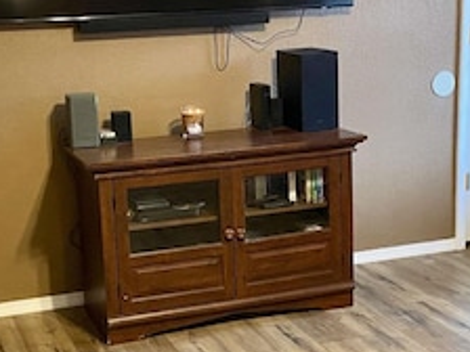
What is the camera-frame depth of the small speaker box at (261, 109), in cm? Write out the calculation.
Opposite edges: (261, 82), (261, 130)
Physical span parallel to the image plane ≈ 21.7 cm
Span in pixels = 130 − 82 = 48 px
Focal length ≈ 980 px
Depth = focal length × physical span / span in pixels = 980 × 21.7 / 48 = 443.0 cm
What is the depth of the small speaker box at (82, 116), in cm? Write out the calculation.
Opposite edges: (79, 92), (86, 148)
Physical span parallel to the image plane ≈ 23.5 cm
Span in pixels = √((86 − 79)² + (148 − 92)²) = 56 px
Depth = focal length × physical span / span in pixels = 980 × 23.5 / 56 = 411.2 cm
